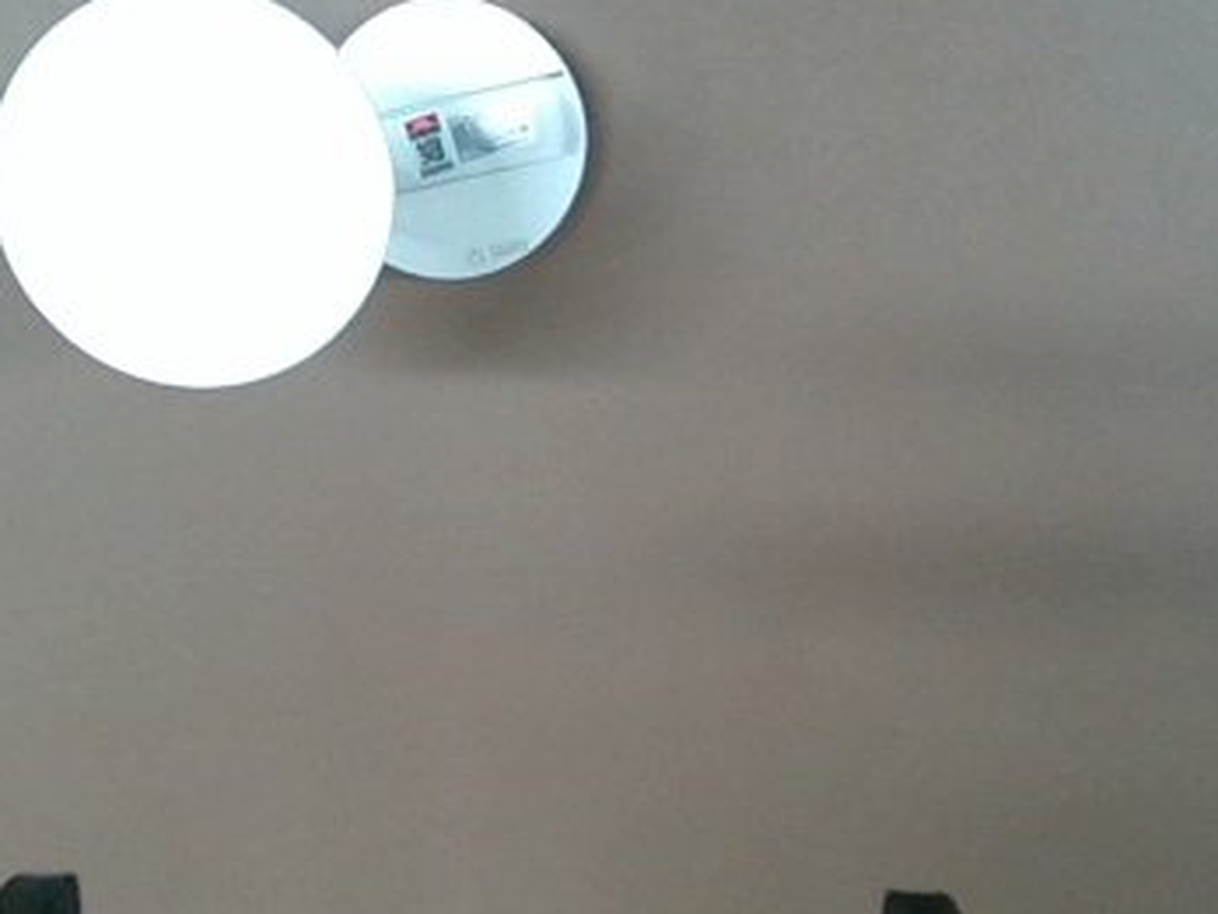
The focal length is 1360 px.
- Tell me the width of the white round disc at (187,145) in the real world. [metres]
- 0.114 metres
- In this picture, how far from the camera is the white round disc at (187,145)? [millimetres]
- 393 millimetres
